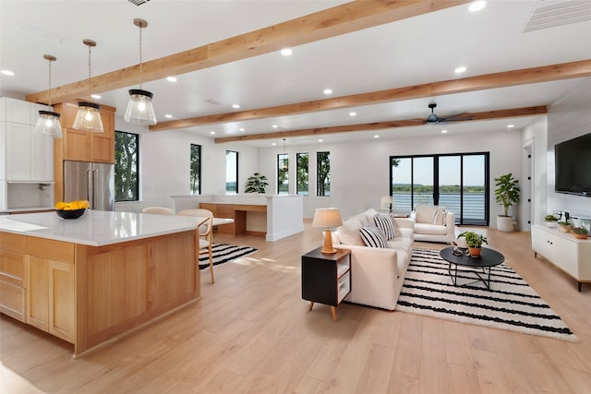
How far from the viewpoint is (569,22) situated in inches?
106

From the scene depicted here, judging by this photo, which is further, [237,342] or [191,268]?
[191,268]

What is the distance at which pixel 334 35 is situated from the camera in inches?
104

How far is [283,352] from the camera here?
85.1 inches

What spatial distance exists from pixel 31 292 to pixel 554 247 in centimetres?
613

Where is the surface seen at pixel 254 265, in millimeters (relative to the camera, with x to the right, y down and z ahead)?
(-667, 1108, 4543)

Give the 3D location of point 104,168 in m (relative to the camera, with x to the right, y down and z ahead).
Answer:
(-3.83, -0.57, 5.62)

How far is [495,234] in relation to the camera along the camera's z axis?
7137 mm

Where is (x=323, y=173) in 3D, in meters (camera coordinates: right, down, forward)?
(1.07, -0.87, 10.60)

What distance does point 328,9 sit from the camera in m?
2.50

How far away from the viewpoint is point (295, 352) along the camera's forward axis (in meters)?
2.16

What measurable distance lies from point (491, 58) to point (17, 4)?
5.06 meters

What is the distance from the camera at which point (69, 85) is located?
4.37m

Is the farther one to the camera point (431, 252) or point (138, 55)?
point (431, 252)

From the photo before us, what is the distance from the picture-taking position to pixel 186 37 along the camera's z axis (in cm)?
302

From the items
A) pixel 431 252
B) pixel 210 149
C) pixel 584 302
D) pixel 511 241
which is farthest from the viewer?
pixel 210 149

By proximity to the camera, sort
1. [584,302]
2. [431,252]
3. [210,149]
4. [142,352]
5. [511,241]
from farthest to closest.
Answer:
1. [210,149]
2. [511,241]
3. [431,252]
4. [584,302]
5. [142,352]

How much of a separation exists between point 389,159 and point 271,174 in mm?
4591

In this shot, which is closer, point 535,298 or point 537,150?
point 535,298

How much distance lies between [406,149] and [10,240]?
9.32 m

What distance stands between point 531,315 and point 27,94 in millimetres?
7881

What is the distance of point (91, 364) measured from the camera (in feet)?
6.64

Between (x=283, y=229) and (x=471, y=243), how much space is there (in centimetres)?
426
